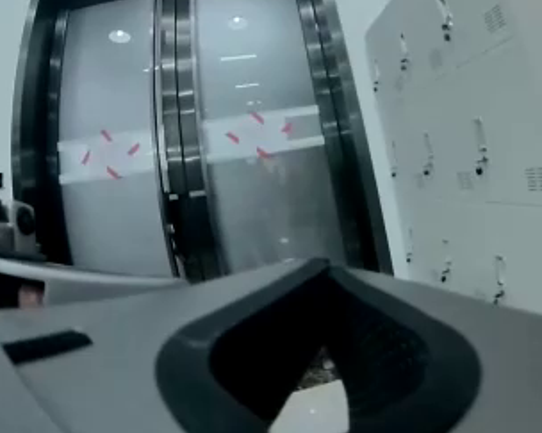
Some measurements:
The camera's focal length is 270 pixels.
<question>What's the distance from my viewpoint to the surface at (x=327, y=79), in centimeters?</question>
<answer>approximately 143.8 centimeters</answer>
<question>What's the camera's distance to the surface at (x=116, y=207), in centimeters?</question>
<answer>approximately 150.5 centimeters</answer>
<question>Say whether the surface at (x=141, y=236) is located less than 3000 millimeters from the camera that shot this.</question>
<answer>yes</answer>
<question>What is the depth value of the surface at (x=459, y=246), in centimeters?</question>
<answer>approximately 89.4 centimeters</answer>
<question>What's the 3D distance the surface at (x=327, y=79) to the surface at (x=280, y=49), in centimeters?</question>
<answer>approximately 34.9 centimeters</answer>
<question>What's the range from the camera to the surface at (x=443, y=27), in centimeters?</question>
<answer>approximately 60.8 centimeters</answer>
